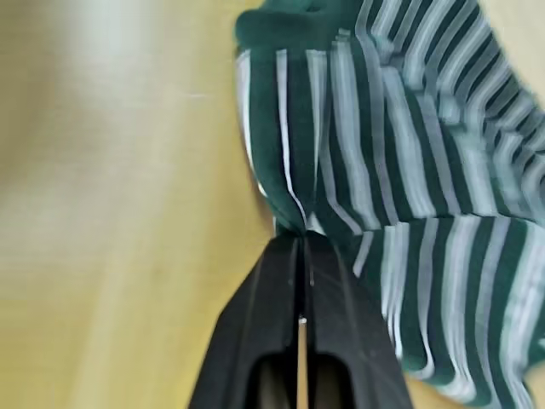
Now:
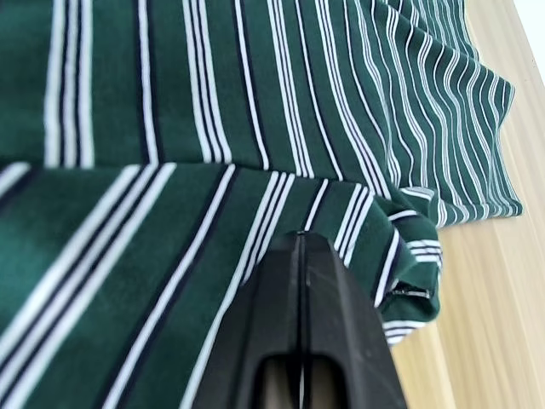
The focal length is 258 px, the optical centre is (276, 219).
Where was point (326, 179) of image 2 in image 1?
moved
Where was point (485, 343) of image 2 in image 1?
out of view
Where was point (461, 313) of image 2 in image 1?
out of view
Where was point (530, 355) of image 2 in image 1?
out of view
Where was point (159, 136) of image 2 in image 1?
moved
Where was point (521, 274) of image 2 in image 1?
out of view
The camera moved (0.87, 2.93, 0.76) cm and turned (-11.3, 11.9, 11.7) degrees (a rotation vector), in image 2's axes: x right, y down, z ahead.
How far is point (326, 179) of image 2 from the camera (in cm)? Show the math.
Match in image 1: it moved, so can't triangulate
Depth ≈ 12.1 cm
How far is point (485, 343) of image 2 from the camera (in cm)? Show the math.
Match in image 1: out of view, so can't triangulate
Depth ≈ 18.9 cm
